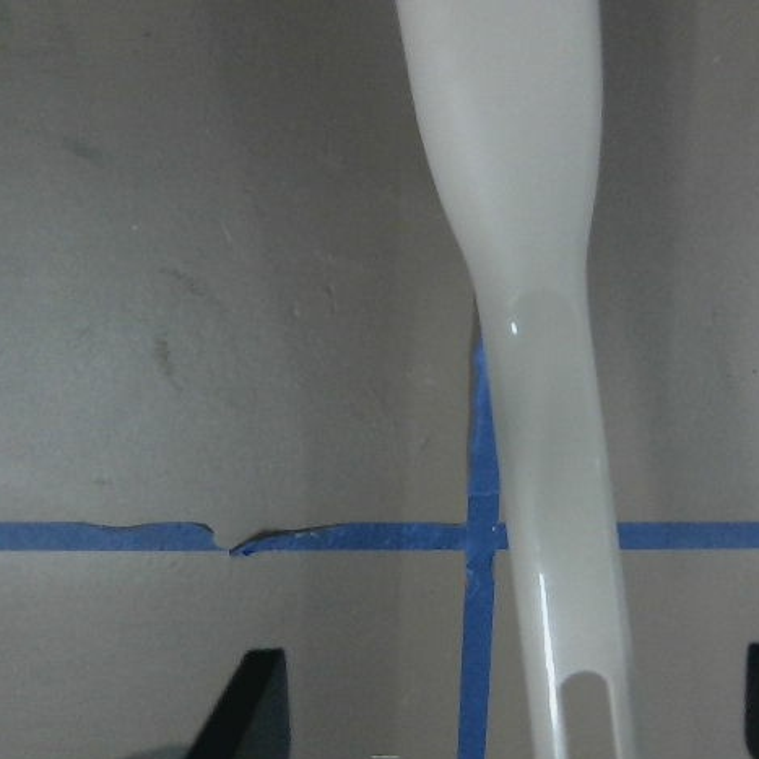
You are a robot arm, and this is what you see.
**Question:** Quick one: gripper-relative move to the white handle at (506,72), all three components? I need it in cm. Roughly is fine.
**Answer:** left 0, up 12, back 0

